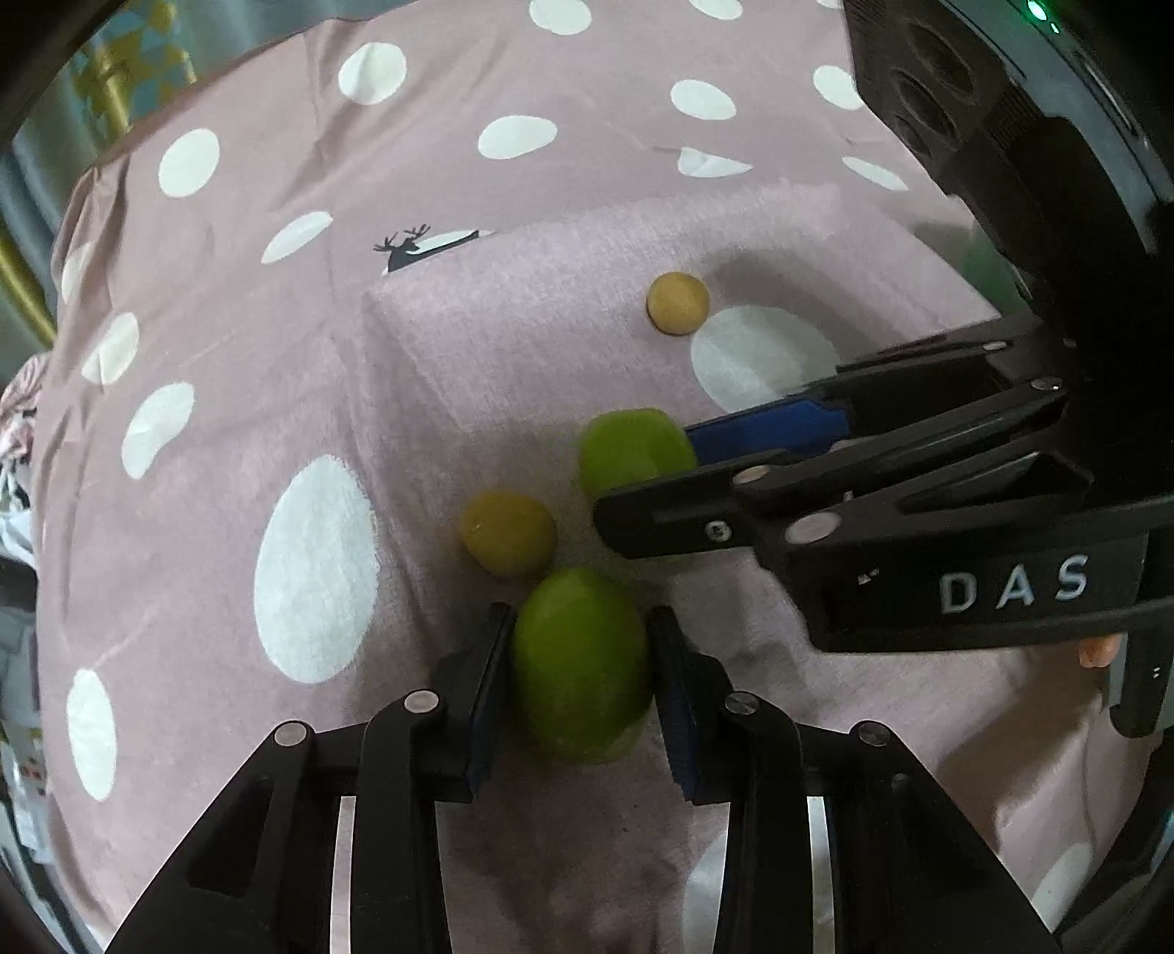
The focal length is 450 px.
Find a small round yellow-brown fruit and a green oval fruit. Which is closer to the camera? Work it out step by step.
Small round yellow-brown fruit: at (507, 531), depth ~ 11.9 cm
Green oval fruit: at (580, 641), depth ~ 9.4 cm
Depths: 9.4 < 11.9
Answer: green oval fruit
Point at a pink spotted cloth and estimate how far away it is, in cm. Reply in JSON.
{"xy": [275, 409], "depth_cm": 16.5}
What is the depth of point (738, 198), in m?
0.19
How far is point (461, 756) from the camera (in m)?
0.07
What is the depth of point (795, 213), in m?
0.19
